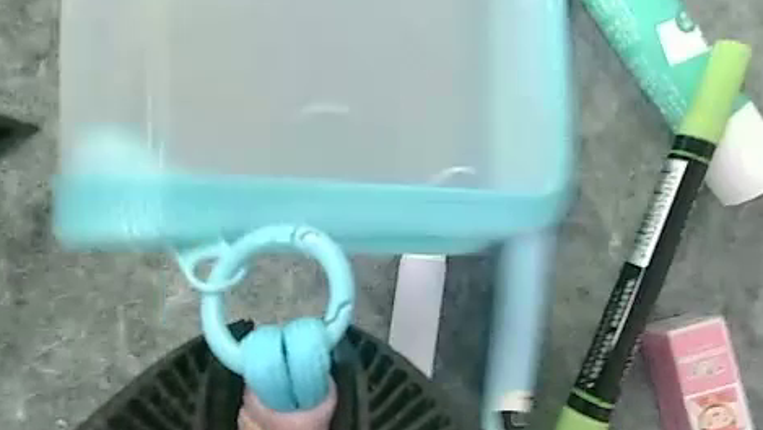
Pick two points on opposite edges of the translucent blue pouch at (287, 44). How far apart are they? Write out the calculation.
Physical span ≈ 13.4 cm
Edges: (61, 44), (566, 44)
Span in the image = 566 - 61 = 505 px
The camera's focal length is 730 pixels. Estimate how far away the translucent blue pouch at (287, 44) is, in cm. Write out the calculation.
Depth = focal length · physical span / span in the image = 730 · 13.4 / 505 = 19.4 cm
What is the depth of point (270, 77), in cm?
18.9
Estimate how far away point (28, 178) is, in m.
0.189
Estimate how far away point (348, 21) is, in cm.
19.8
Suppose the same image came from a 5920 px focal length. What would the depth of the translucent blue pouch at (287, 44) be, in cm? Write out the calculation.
Depth = focal length · physical span / span in the image = 5920 · 13.4 / 505 = 157.1 cm
